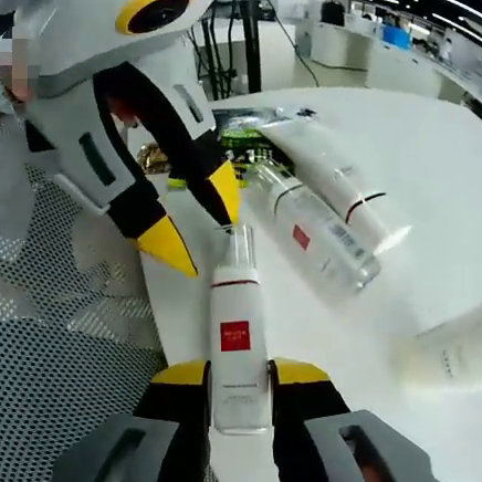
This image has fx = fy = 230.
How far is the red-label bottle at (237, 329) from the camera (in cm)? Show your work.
True size ≈ 2.7 cm
Edge pixels: (210, 331), (263, 328)
Size in pixels = √((263 − 210)² + (331 − 328)²) = 53 px
Depth = focal length × true size / size in pixels = 230 × 2.7 / 53 = 11.7 cm
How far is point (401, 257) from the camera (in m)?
0.16
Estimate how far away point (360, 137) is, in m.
0.24
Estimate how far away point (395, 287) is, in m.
0.15
